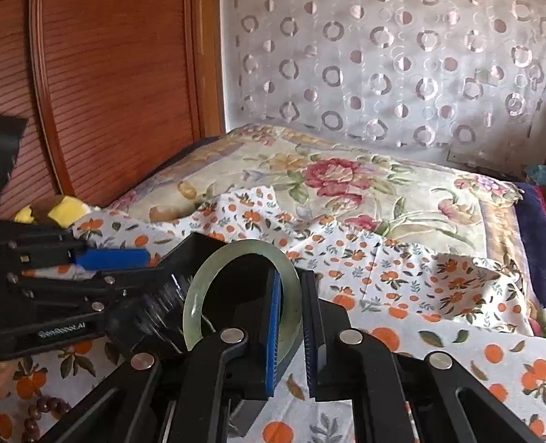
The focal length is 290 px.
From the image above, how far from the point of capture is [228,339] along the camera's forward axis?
0.258 ft

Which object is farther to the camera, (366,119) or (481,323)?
(366,119)

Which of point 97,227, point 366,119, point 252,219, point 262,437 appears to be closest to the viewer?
point 262,437

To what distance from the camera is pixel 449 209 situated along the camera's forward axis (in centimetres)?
83.7

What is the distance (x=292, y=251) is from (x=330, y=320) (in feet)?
2.058

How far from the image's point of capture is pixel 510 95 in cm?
121.5

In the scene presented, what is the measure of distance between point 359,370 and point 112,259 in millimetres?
183

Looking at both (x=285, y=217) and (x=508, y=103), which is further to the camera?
(x=508, y=103)

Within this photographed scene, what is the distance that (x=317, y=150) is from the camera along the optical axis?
124.9 centimetres

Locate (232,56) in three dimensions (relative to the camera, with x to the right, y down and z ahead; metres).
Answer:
(-0.331, -1.282, 1.978)

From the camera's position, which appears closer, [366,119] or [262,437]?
[262,437]

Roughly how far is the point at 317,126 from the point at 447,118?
930mm

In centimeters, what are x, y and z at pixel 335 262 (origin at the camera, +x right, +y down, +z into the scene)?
(15.0, 10.0, 68.1)

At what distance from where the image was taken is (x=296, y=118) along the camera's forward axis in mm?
2055

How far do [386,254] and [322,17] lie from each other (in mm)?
1670

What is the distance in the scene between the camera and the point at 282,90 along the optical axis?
1979 millimetres

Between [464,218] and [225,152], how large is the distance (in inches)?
37.09

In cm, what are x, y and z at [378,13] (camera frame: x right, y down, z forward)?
(64.4, -130.5, 137.9)

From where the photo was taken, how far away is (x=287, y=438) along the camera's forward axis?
6.28 inches

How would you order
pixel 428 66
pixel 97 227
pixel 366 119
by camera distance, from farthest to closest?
1. pixel 366 119
2. pixel 428 66
3. pixel 97 227

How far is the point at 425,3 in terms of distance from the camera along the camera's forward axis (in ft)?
3.937

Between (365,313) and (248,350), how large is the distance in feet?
0.646

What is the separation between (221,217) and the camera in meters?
0.692
